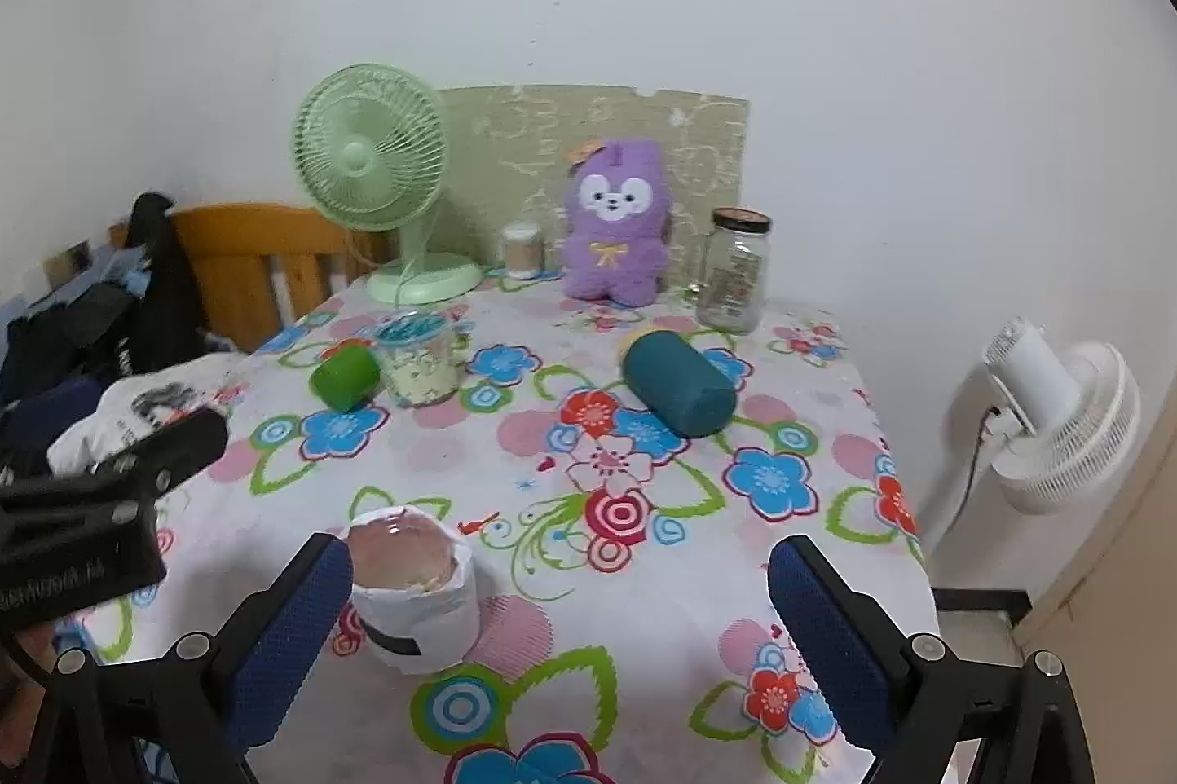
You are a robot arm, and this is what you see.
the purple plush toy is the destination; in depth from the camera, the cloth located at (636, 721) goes farther
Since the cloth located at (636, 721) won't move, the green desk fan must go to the right in the image to meet it.
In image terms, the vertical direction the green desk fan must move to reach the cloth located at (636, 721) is down.
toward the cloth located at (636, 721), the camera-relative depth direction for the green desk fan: closer
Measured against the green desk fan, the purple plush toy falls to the right in the image.
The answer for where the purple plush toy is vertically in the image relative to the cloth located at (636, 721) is up.
